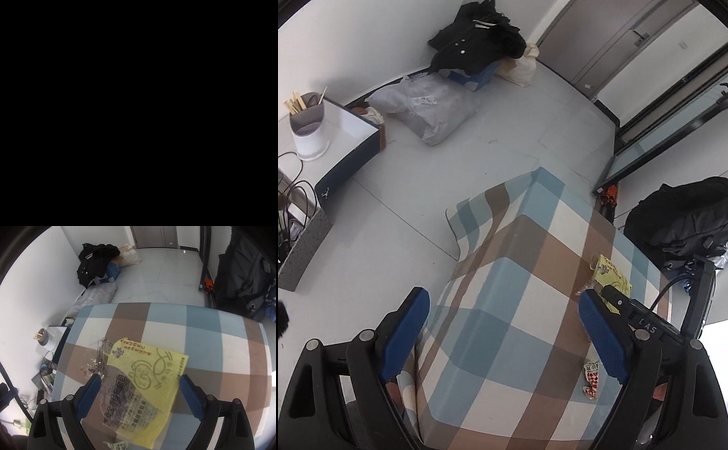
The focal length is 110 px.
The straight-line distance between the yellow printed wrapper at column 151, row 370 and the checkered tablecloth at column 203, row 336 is ten centimetres.
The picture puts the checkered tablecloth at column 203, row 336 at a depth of fourteen centimetres.
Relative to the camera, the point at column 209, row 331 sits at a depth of fourteen centimetres.
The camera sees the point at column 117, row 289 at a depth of ninety-two centimetres.
